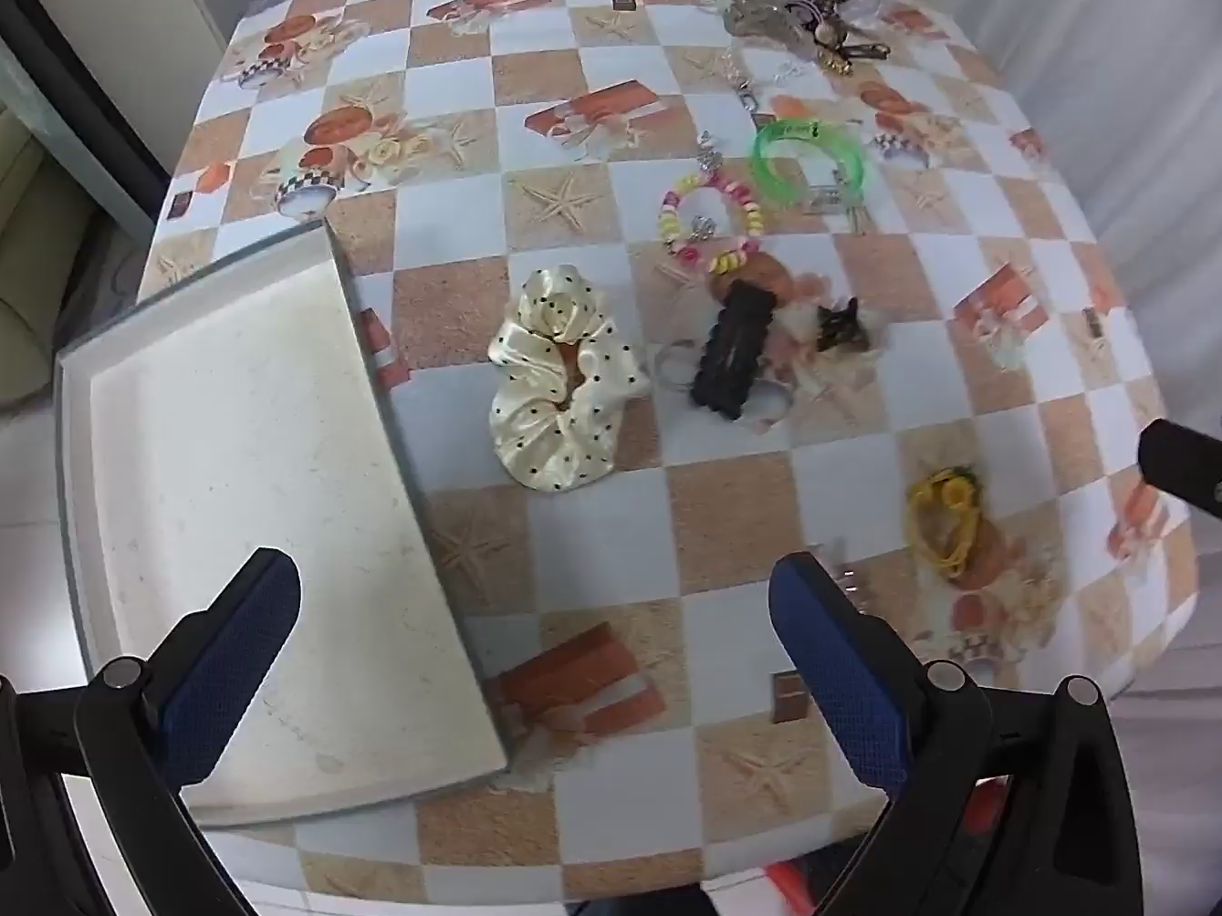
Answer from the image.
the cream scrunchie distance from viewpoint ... 257 mm.
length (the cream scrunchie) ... 100 mm.
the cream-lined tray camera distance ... 290 mm.
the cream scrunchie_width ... 65 mm.
